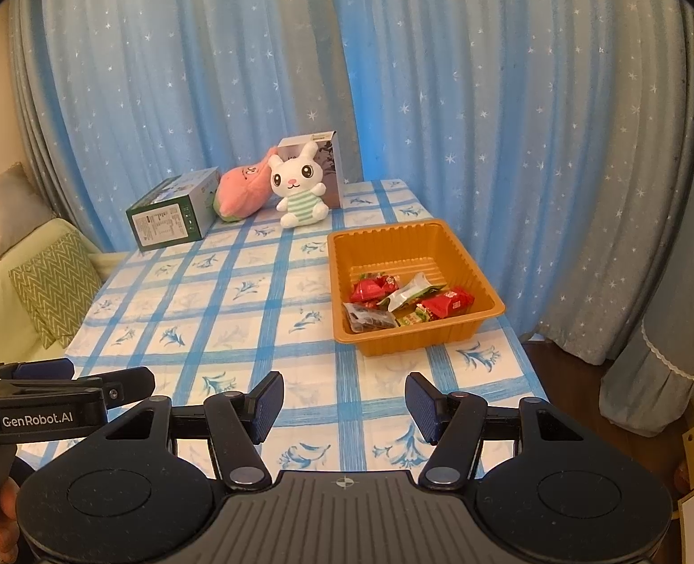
What's the 3D distance the point at (404, 435) to the point at (326, 521)?
A: 47 millimetres B: 169 millimetres C: 321 millimetres D: 89 millimetres
Answer: C
Is the point at (567, 214) more than 2000 millimetres from where the picture was taken?
A: Yes B: No
Answer: B
Which one is closer up, the point at (438, 84) or the point at (326, 521)?
A: the point at (438, 84) B: the point at (326, 521)
Answer: B
How far does the camera sit from the point at (325, 265)?
A: 620 millimetres B: 417 millimetres
Answer: A
What's the depth to the point at (603, 245)?
A: 3856 millimetres B: 1899 millimetres C: 935 millimetres
Answer: C
Please report the distance between the lens and the point at (404, 435).
A: 618 millimetres B: 95 millimetres C: 177 millimetres D: 331 millimetres
Answer: D
So how far away from us is the point at (64, 398) in this picture?
A: 27 millimetres B: 14 millimetres C: 51 millimetres D: 96 millimetres
Answer: D
